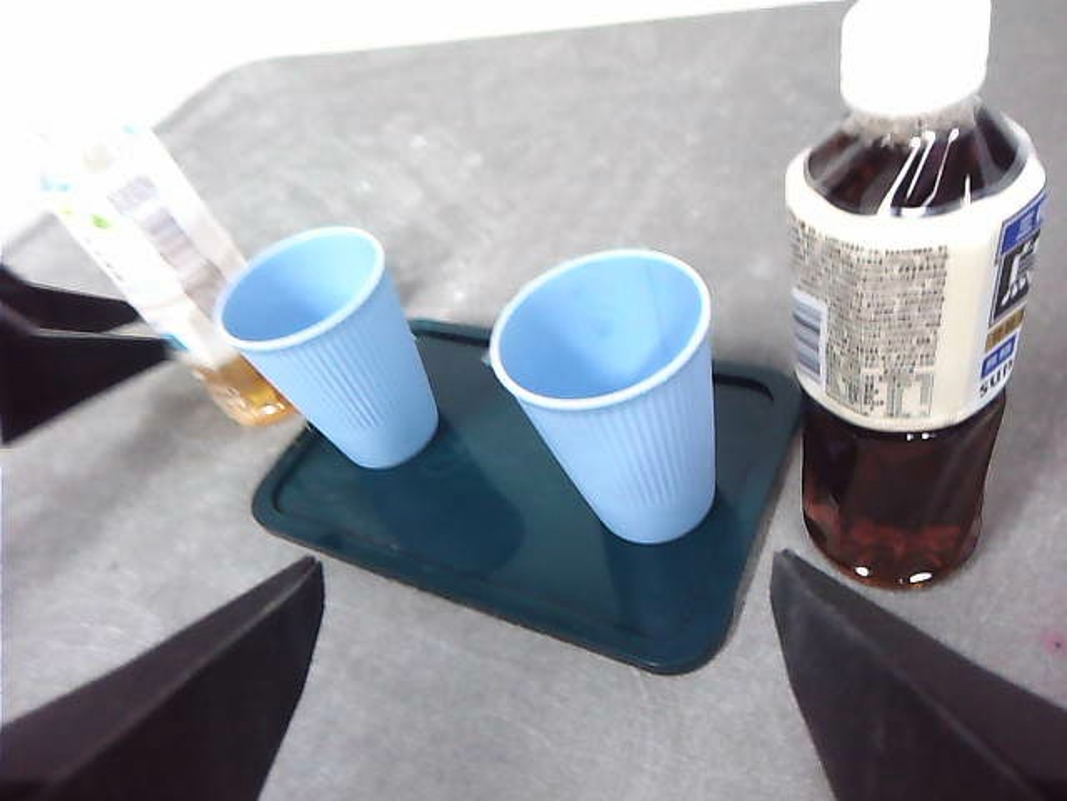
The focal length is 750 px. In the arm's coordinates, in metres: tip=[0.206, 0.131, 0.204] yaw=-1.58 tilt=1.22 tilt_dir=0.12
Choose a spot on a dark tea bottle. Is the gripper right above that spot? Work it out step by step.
Dark tea bottle: at (917, 204)
Spot straight below the gripper: below the picture
Gap right in the picture ≈ 0.086 m
Gap up in the picture ≈ 0.089 m
Picture right, in the arm's axes = (cos(yaw), sin(yaw)) = (cos(-1.58), sin(-1.58)) = (-0.009, -1.000)
Picture up, in the arm's axes = (-sin(yaw), cos(yaw)) = (1.000, -0.009)
Move = gap right * picture right + gap up * picture up = 0.086 * (-0.009, -1.000) + 0.089 * (1.000, -0.009) = (0.088, -0.087) m
Goal = tip + move = (0.206, 0.131) + (0.088, -0.087) = (0.294, 0.044) m
Length of the move = sqrt(0.088^2 + (-0.087)^2) = 0.124 m
Lined up (within 0.02 m)? 0.124 >= 0.02, so no
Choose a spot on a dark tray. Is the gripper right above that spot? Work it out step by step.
Dark tray: at (479, 521)
Spot straight below the gripper: below the picture
Gap right in the picture ≈ -0.091 m
Gap up in the picture ≈ 0.154 m
Picture right, in the arm's axes = (cos(yaw), sin(yaw)) = (cos(-1.58), sin(-1.58)) = (-0.009, -1.000)
Picture up, in the arm's axes = (-sin(yaw), cos(yaw)) = (1.000, -0.009)
Move = gap right * picture right + gap up * picture up = -0.091 * (-0.009, -1.000) + 0.154 * (1.000, -0.009) = (0.155, 0.090) m
Goal = tip + move = (0.206, 0.131) + (0.155, 0.090) = (0.361, 0.221) m
Length of the move = sqrt(0.155^2 + 0.090^2) = 0.179 m
Lined up (within 0.02 m)? 0.179 >= 0.02, so no
